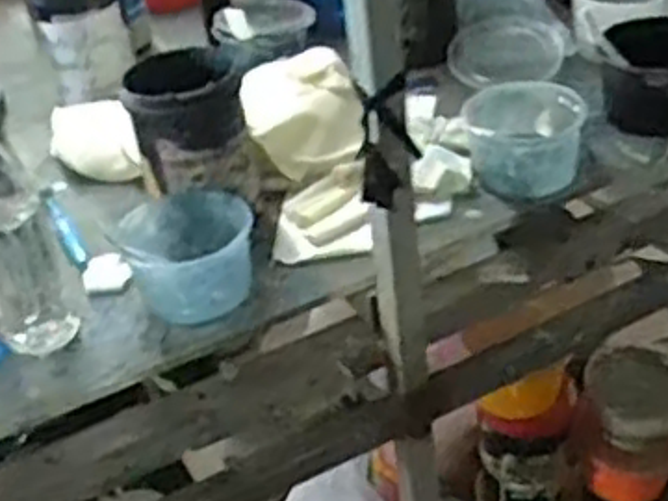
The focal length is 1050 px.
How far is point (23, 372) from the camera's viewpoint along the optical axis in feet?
2.909

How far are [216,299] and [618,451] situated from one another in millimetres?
582

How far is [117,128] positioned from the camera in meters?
1.107

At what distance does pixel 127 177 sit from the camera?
1.088 metres

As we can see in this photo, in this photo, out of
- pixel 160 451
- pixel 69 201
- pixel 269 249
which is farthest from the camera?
pixel 69 201

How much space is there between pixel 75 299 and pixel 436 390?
1.101 ft

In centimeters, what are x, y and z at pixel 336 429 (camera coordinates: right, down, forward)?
(0.3, 16.0, 94.4)

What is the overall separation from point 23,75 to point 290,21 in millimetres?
454

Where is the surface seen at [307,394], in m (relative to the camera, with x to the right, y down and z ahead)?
(-0.024, 0.127, 0.929)

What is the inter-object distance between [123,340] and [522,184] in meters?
0.391

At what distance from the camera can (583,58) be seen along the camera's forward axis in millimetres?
1204

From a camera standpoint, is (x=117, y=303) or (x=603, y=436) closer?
(x=117, y=303)

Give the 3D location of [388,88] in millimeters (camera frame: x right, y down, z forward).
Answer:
(41, -121, 778)

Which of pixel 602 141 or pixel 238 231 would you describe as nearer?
pixel 238 231

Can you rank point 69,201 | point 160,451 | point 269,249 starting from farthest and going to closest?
1. point 69,201
2. point 269,249
3. point 160,451

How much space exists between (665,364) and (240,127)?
599 millimetres

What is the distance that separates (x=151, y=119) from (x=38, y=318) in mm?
195

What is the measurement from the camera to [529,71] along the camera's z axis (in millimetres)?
1229

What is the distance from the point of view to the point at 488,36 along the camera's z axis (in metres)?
1.239

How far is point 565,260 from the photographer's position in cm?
101.5

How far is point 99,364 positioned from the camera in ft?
2.912

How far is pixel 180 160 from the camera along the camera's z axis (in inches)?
37.13

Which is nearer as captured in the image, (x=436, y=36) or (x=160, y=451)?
(x=160, y=451)
